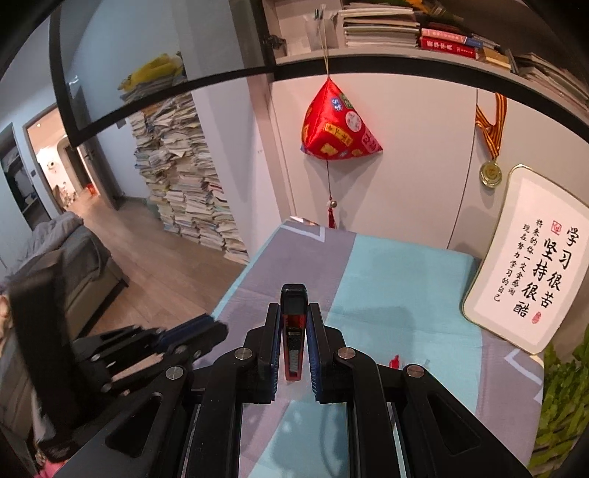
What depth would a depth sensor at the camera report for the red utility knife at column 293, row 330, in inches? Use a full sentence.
The camera's distance to the red utility knife at column 293, row 330 comes out to 4.7 in.
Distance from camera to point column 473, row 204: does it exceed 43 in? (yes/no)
no
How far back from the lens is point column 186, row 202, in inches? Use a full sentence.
The estimated depth of point column 186, row 202 from the camera is 45.9 in.
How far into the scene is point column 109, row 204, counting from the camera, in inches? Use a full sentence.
Point column 109, row 204 appears at a camera distance of 96.4 in.
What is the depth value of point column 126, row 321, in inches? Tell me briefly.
Point column 126, row 321 sits 39.7 in from the camera.
